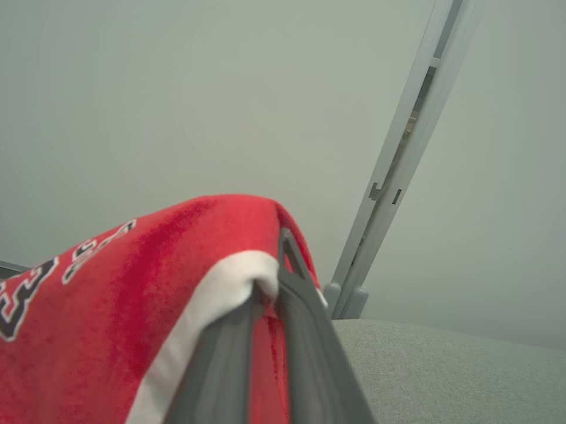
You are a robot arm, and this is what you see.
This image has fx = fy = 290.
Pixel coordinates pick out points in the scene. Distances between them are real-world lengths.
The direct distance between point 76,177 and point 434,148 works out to 0.734m.
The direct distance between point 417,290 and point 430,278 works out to 0.041m.
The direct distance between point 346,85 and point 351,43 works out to 0.067m.
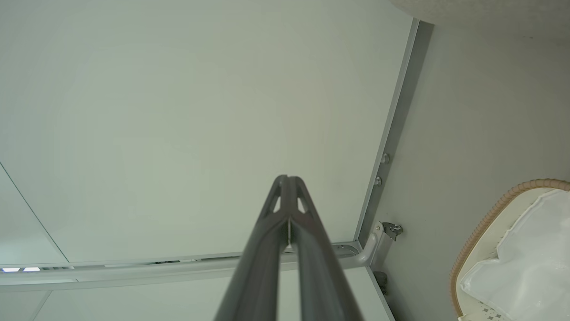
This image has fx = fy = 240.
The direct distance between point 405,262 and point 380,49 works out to 0.610m.
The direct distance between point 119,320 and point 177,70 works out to 0.749m.
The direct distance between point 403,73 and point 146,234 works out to 0.945m.
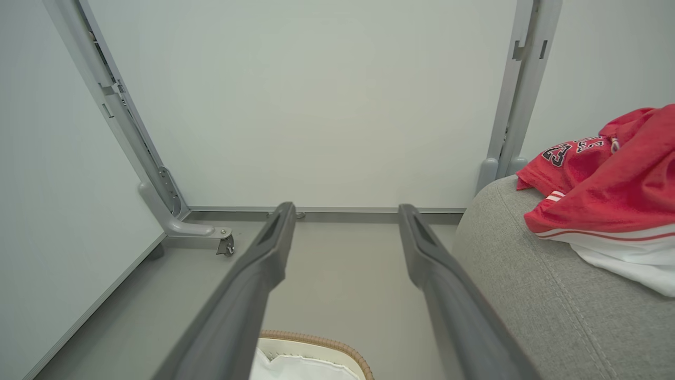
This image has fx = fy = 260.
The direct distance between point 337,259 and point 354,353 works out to 0.353m.
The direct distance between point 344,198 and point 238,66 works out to 0.428m.
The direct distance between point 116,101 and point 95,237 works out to 0.346m.
